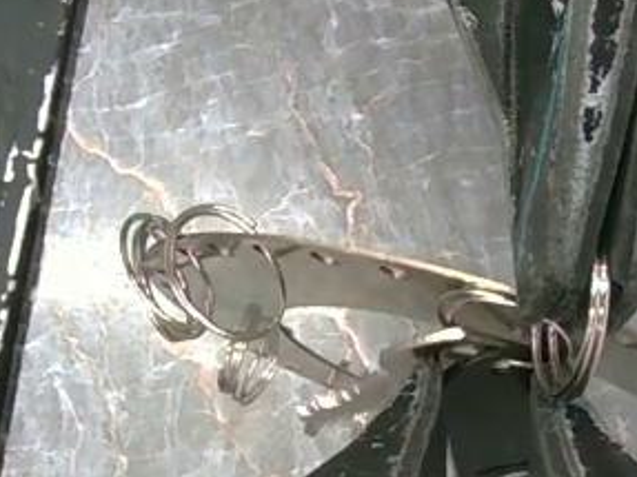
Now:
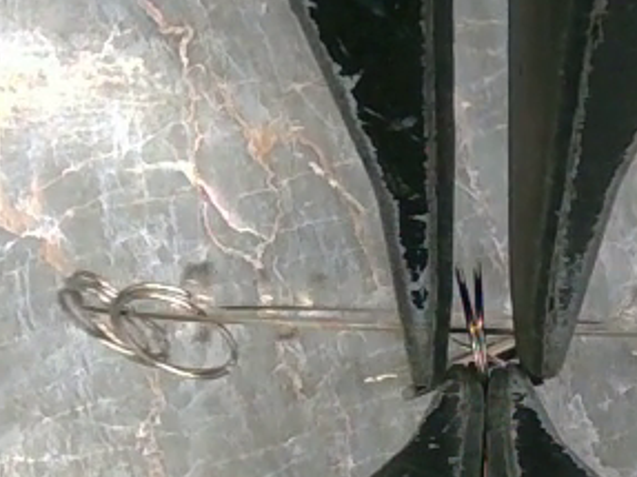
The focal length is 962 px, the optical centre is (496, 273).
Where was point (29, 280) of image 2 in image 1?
[180, 400]
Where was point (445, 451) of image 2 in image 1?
on the gripper
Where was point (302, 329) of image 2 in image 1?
out of view
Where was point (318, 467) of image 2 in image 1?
out of view
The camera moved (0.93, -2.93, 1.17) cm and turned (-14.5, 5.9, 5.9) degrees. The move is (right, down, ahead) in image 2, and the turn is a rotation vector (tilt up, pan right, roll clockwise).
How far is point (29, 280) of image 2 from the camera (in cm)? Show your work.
In image 1: (180, 400)
Lens distortion: small
With the camera's turn undone = (180, 400) rotated by (14.5, -5.9, -5.9) degrees = (71, 194)
Disparity in y = 194 − 280 = -86 px
Pixels from centre = 194 − 273 = -79 px
Depth = (focal length × move down − pixels from centre × move ahead) ÷ disparity = (962 × (-2.93) − (-79) × 1.17) ÷ (-86) = (-2818.66 − (-92.43)) ÷ (-86) = -2726.23 ÷ (-86) = 31.7 cm
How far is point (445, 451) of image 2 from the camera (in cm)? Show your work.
In image 1: it moves with the camera, so can't triangulate
Depth ≈ 10.6 cm
